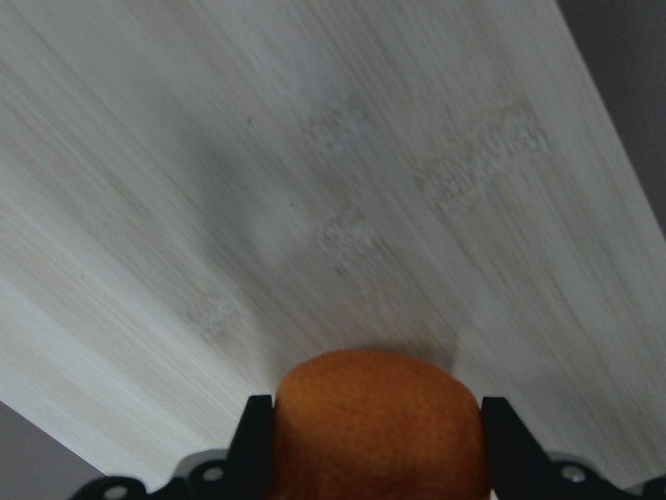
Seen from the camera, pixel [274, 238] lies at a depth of 0.15 metres.
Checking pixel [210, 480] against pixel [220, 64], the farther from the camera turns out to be pixel [220, 64].
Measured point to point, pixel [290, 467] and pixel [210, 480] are 0.03 metres apart.
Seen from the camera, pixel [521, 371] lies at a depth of 0.18 metres.
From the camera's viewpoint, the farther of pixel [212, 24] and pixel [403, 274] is pixel [403, 274].
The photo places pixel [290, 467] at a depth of 0.13 metres.
